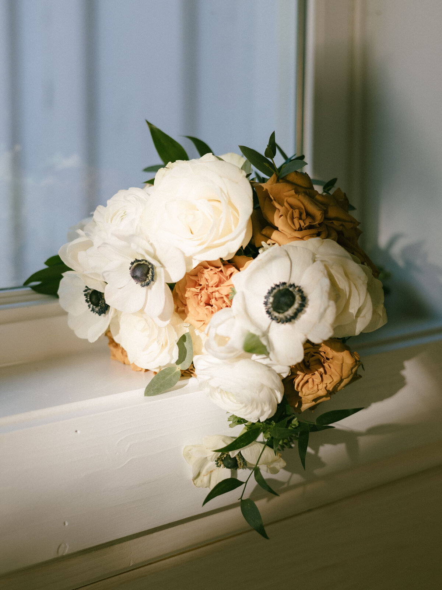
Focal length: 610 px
What would a ruler say the golden brown rose at x=305, y=215 is, lengthwise?
Answer:
10.5 centimeters.
For my lab report, what is the width of the bouquet of flowers?
Answer:
25.2 centimeters.
Please, the length of the white anemone flower at x=226, y=461?
Answer:
7.2 centimeters.
The bouquet of flowers is how far from the camera?
Answer:
43.6 centimeters.
